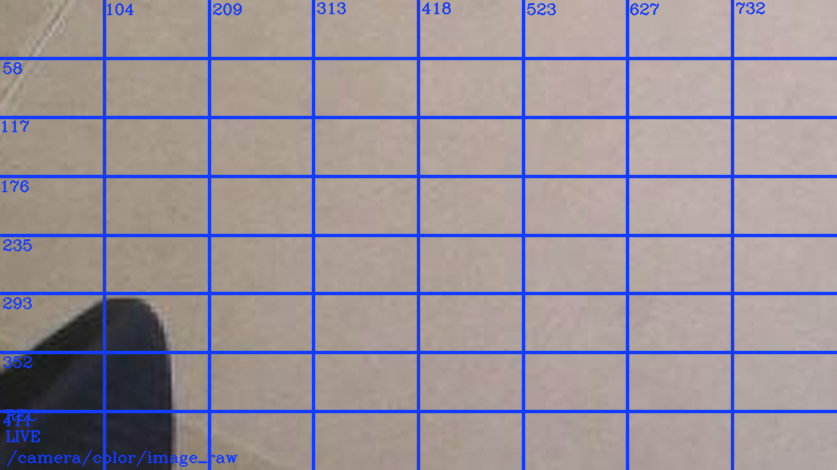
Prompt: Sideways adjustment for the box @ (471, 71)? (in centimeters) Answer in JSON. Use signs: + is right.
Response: {"right_cm": -2.5}

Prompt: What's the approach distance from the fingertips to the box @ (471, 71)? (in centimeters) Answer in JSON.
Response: {"estimate_cm": 27.7}

